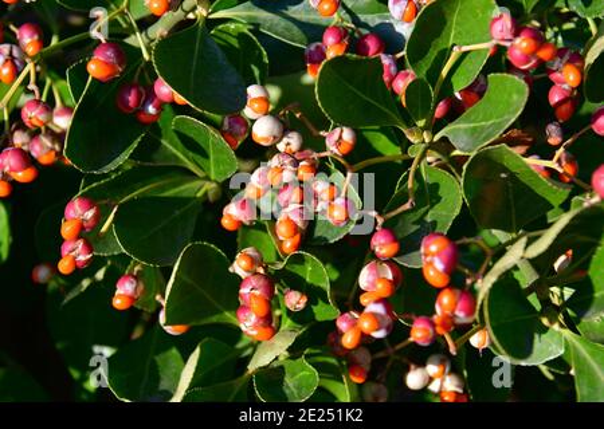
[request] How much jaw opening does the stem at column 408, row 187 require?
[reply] 0.2 centimetres
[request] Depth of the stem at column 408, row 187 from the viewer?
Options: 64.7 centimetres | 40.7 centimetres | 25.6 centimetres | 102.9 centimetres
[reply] 40.7 centimetres
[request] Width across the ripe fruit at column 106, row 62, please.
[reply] 1.0 centimetres
